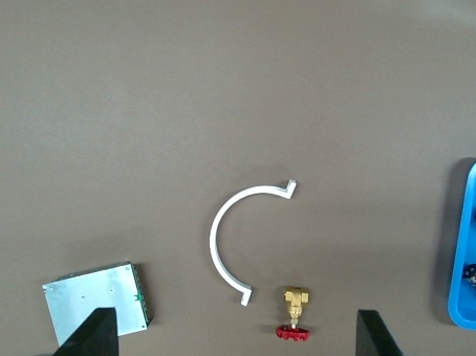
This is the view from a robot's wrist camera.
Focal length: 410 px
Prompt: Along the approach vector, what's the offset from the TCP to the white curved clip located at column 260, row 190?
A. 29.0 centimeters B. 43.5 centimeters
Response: B. 43.5 centimeters

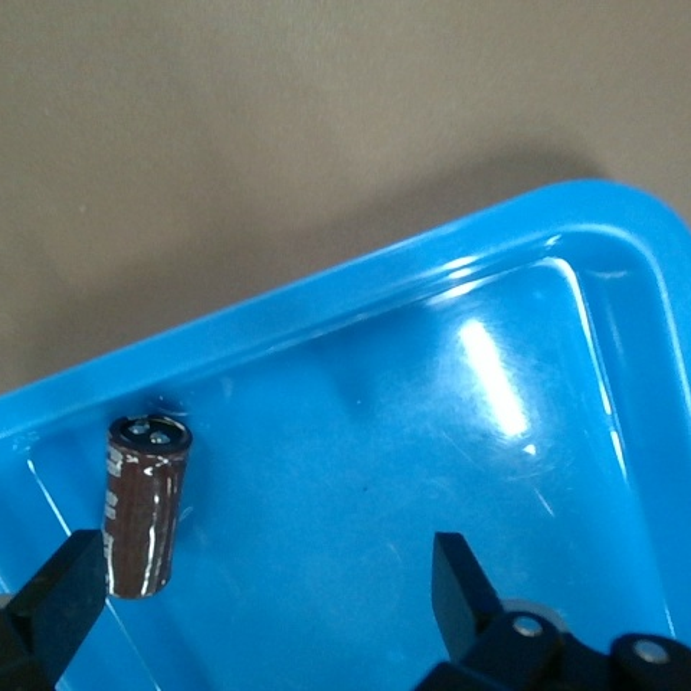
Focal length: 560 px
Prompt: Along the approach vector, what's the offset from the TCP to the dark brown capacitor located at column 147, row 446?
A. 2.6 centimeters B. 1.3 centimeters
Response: A. 2.6 centimeters

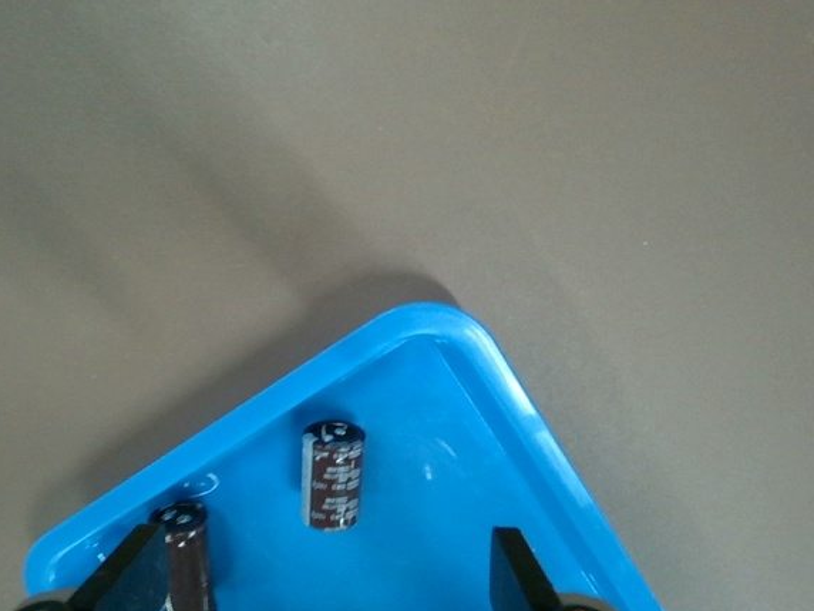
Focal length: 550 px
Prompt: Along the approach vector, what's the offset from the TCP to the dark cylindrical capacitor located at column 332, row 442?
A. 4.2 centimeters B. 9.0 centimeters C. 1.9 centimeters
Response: B. 9.0 centimeters

